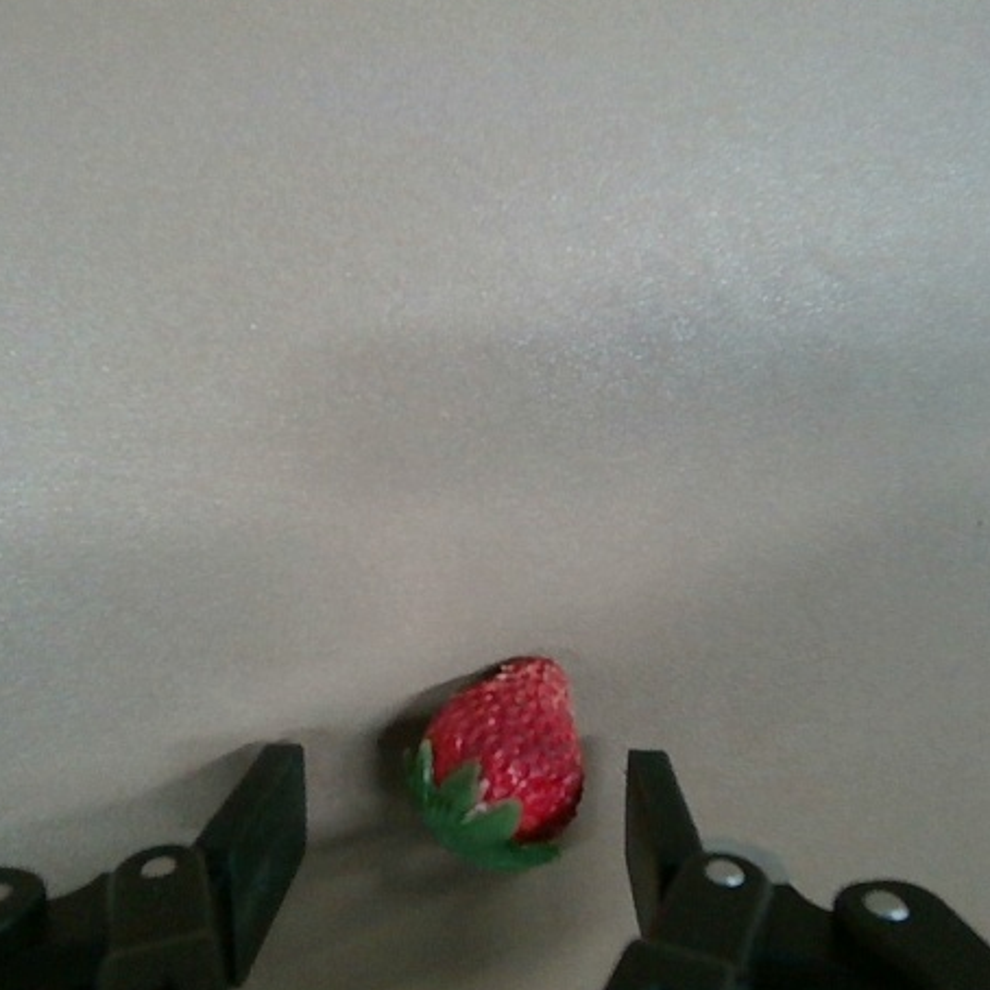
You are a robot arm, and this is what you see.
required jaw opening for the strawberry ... 0.03 m
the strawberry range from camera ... 0.14 m
